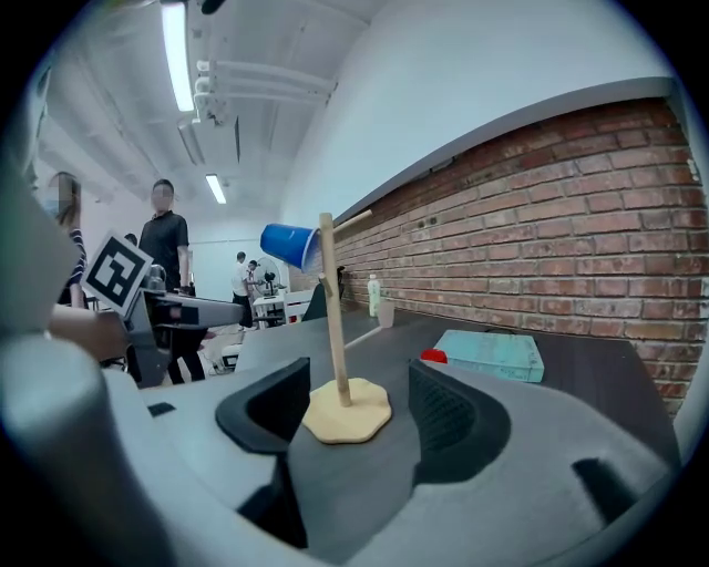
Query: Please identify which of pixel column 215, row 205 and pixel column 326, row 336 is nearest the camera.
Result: Pixel column 326, row 336.
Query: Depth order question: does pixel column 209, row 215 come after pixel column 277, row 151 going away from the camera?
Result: Yep.
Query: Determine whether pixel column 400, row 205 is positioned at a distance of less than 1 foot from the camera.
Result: Nope.
